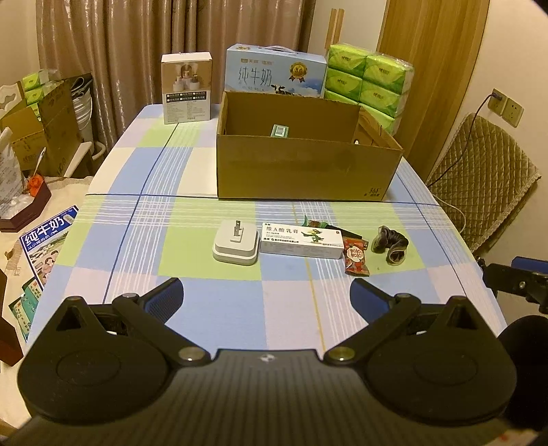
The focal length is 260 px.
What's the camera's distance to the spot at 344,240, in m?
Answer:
Approx. 0.395 metres
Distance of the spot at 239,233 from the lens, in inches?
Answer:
Approx. 14.2 inches
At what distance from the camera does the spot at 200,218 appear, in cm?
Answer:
Approx. 41.6 centimetres
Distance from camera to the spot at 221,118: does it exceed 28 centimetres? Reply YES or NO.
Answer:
YES
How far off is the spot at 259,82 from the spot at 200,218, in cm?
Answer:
Approx. 43.6 centimetres
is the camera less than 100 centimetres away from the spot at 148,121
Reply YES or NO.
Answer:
YES
